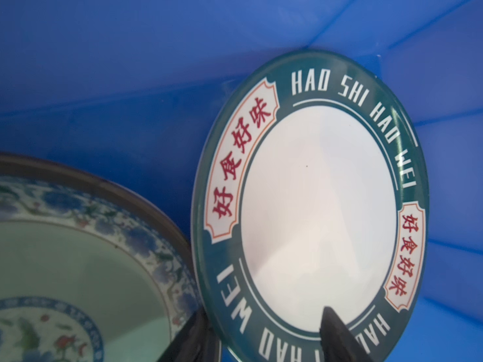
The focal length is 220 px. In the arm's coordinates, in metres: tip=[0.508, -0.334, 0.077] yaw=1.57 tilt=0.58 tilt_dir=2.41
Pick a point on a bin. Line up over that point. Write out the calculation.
Bin: at (97, 86)
Going straight down, the gripper lands at: (248, 300)
Gap right in the image ≈ -0.063 m
Gap up in the image ≈ 0.095 m
Image right, in the arm's axes = (cos(yaw), sin(yaw)) = (cos(1.57), sin(1.57)) = (0.001, 1.000)
Image up, in the arm's axes = (-sin(yaw), cos(yaw)) = (-1.000, 0.001)
Move = gap right · image right + gap up · image up = -0.063 · (0.001, 1.000) + 0.095 · (-1.000, 0.001) = (-0.095, -0.063) m
Goal = tip + move = (0.508, -0.334) + (-0.095, -0.063) = (0.413, -0.397) m
Distance to move = √((-0.095)² + (-0.063)²) = 0.114 m
Lined up before moving (within 0.02 m)? 0.114 ≥ 0.02, so no
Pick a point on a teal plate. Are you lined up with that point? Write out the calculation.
Teal plate: at (75, 287)
Going straight down, the gripper lands at: (248, 300)
Gap right in the image ≈ -0.070 m
Gap up in the image ≈ 0.017 m
Image right, in the arm's axes = (cos(yaw), sin(yaw)) = (cos(1.57), sin(1.57)) = (0.001, 1.000)
Image up, in the arm's axes = (-sin(yaw), cos(yaw)) = (-1.000, 0.001)
Move = gap right · image right + gap up · image up = -0.070 · (0.001, 1.000) + 0.017 · (-1.000, 0.001) = (-0.017, -0.070) m
Goal = tip + move = (0.508, -0.334) + (-0.017, -0.070) = (0.491, -0.404) m
Distance to move = √((-0.017)² + (-0.070)²) = 0.072 m
Lined up (within 0.02 m)? 0.072 ≥ 0.02, so no
